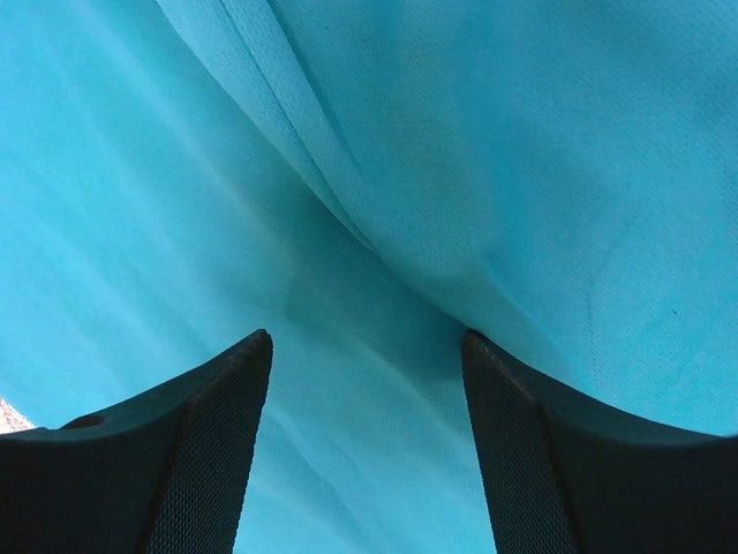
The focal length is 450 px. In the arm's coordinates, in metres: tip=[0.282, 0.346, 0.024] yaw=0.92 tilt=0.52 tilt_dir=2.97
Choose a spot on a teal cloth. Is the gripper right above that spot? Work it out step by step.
Teal cloth: pixel (364, 179)
Spot straight below the gripper: (370, 331)
Error right in the image ≈ -0.002 m
Error up in the image ≈ 0.052 m
Image right, in the arm's axes = (cos(yaw), sin(yaw)) = (cos(0.92), sin(0.92)) = (0.606, 0.796)
Image up, in the arm's axes = (-sin(yaw), cos(yaw)) = (-0.796, 0.606)
Move = error right × image right + error up × image up = -0.002 × (0.606, 0.796) + 0.052 × (-0.796, 0.606) = (-0.043, 0.030) m
New position = tip + move = (0.282, 0.346) + (-0.043, 0.030) = (0.239, 0.376) m
Length of the move = √((-0.043)² + 0.030²) = 0.052 m
Lined up (within 0.02 m)? 0.052 ≥ 0.02, so no
